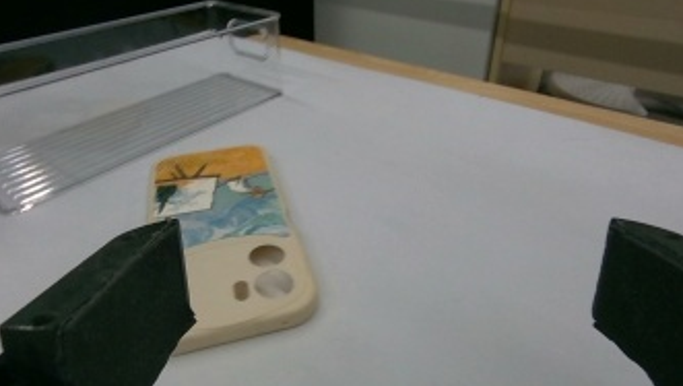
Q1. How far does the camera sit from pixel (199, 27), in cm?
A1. 44.2 centimeters

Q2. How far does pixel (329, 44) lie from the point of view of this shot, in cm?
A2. 179.7 centimeters

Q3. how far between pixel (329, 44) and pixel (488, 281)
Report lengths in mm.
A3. 1697 millimeters

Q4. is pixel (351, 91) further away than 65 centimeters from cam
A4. nope

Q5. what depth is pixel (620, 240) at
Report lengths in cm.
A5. 8.5 centimeters

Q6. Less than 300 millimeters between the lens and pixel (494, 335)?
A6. yep

